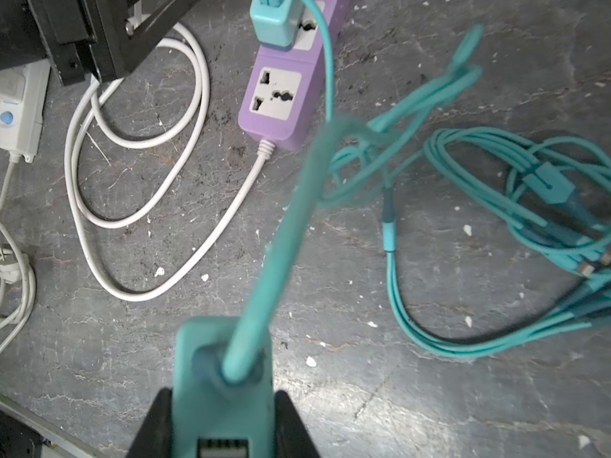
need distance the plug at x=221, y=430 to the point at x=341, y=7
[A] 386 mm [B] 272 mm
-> B
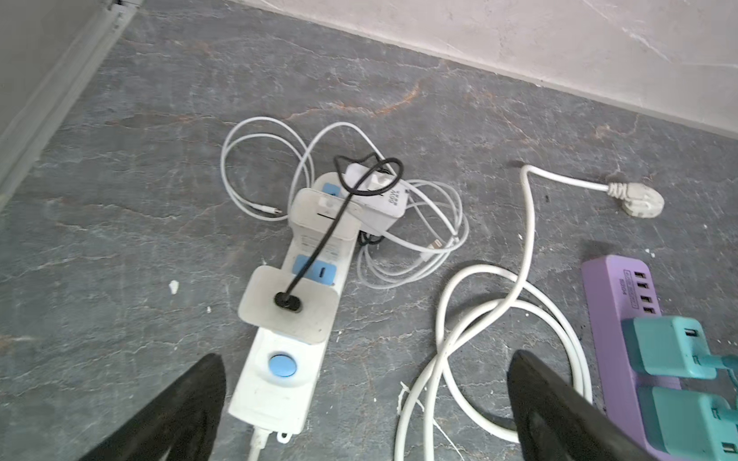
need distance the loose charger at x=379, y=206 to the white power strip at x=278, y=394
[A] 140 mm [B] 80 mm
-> A
